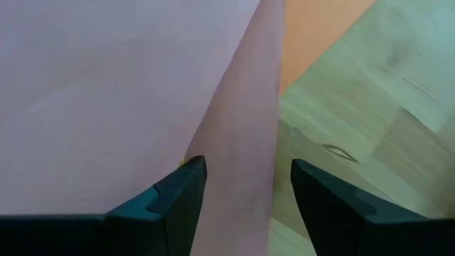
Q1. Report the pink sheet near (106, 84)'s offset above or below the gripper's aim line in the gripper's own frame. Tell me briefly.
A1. Shift 38 millimetres up.

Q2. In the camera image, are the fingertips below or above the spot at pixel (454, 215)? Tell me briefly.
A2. In the camera image, the fingertips are above the spot at pixel (454, 215).

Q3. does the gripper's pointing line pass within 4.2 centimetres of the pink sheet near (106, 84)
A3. no

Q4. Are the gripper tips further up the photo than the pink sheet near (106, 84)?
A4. No.

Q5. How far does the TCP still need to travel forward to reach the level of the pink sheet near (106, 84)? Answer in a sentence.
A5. Along where the gripper points, the separation between its tips and the pink sheet near (106, 84) is 6 millimetres.

